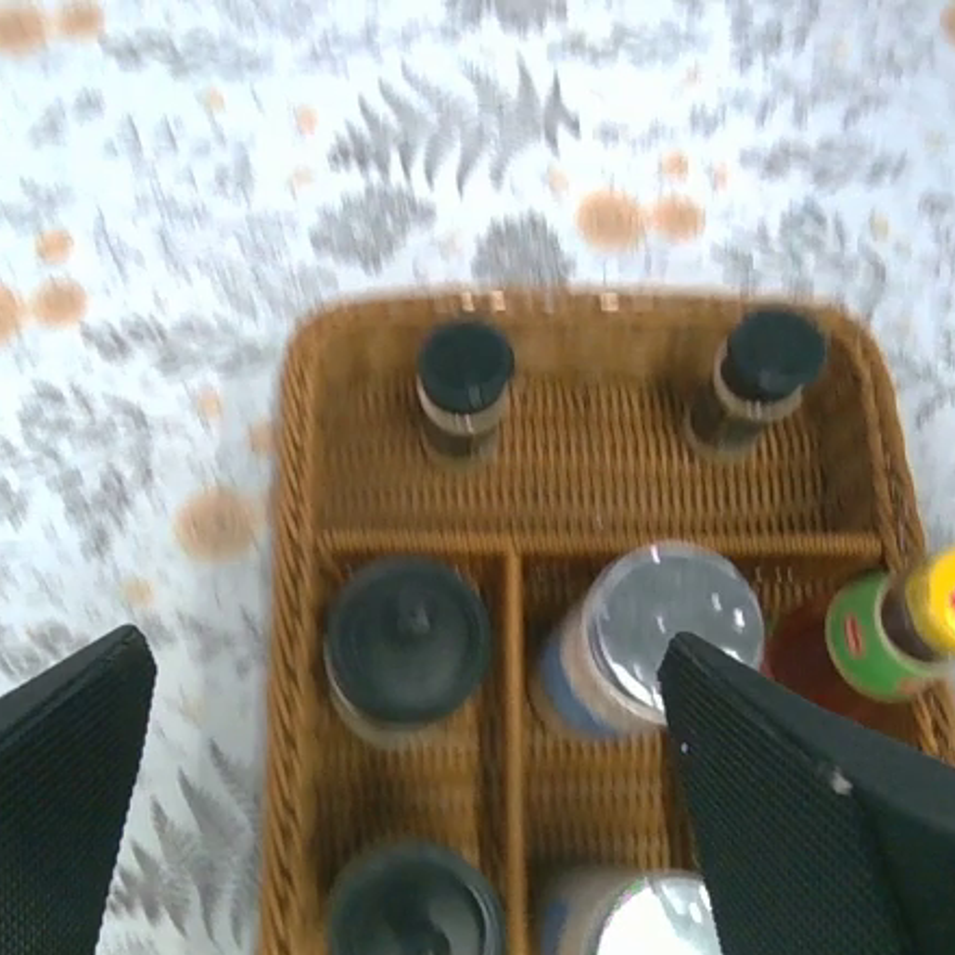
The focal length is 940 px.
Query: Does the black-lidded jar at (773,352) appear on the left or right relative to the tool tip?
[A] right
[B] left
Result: A
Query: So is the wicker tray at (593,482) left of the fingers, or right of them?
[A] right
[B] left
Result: A
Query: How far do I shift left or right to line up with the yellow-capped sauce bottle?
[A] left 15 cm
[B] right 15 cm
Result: B
